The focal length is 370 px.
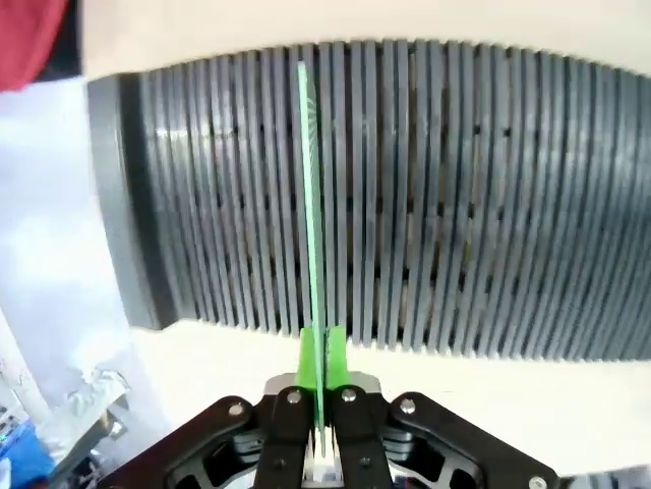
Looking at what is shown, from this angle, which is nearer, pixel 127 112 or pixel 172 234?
pixel 127 112

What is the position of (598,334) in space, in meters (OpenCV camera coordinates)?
(0.167, 0.052, 0.177)

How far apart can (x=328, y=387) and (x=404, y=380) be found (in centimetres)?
15.1

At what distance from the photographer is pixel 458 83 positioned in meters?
0.154

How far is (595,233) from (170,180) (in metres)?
0.246

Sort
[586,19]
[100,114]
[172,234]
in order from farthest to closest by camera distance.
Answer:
[172,234], [100,114], [586,19]

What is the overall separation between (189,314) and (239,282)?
2.10 inches

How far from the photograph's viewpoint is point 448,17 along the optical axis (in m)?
0.159

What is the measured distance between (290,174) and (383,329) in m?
0.104

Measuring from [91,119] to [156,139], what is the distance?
1.83 inches

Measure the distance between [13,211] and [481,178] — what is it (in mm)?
797

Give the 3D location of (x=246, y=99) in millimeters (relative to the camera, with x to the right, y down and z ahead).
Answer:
(-42, -80, 183)

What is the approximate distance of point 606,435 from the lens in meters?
0.218

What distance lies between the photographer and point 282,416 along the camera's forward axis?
9.7 cm

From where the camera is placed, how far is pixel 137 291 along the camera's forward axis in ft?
0.732

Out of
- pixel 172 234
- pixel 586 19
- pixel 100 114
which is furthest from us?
pixel 172 234

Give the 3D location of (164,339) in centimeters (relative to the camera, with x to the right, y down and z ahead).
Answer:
(-14.3, 8.0, 30.1)

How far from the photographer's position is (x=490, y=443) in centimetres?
8.1

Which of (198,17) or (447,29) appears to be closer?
(447,29)

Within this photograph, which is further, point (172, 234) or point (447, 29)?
point (172, 234)

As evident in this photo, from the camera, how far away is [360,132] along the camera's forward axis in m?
0.175

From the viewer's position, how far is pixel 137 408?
1.751m

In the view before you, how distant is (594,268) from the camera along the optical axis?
16.6 cm
